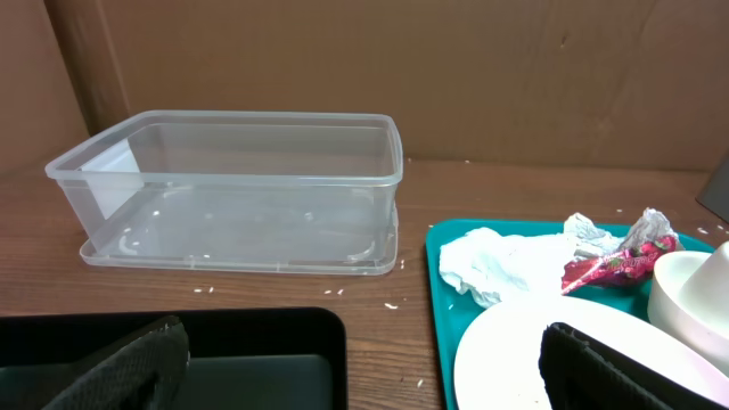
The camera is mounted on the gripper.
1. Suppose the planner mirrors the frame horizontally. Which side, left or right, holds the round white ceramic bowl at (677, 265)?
Left.
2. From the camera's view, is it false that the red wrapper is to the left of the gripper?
Yes.
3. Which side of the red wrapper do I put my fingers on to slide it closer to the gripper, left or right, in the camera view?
Right.
